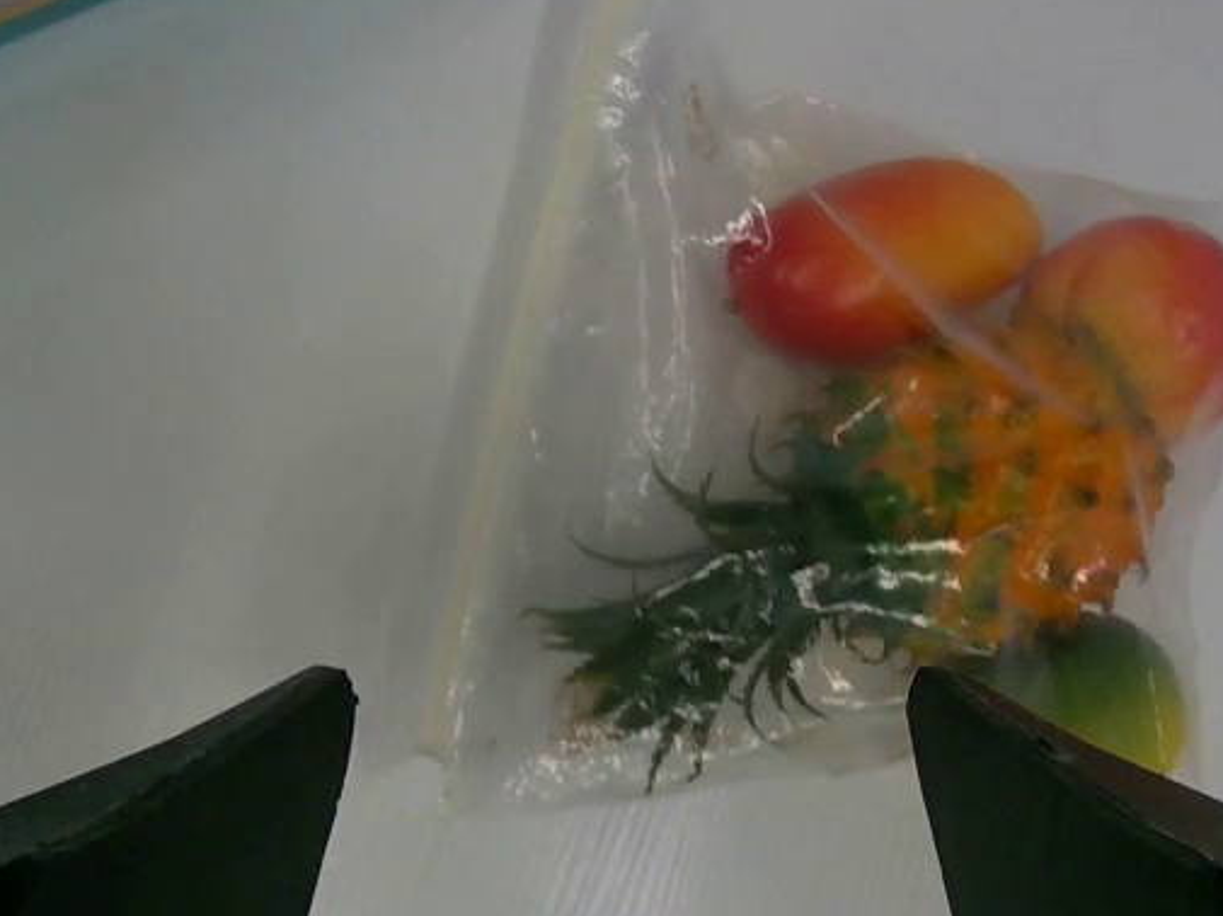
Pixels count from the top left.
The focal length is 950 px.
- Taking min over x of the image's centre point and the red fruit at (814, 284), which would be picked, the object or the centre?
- the centre
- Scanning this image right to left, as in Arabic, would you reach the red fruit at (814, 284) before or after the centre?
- before
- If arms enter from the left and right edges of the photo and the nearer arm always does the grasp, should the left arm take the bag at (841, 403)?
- no
